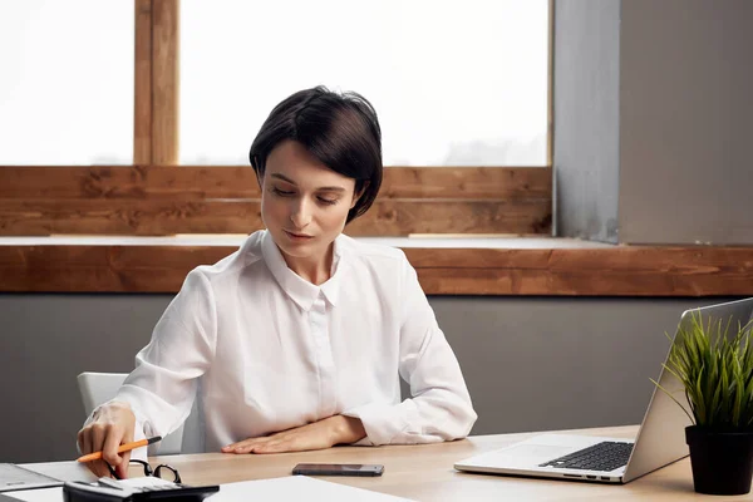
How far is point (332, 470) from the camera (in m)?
2.712
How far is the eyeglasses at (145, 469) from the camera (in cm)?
265.6
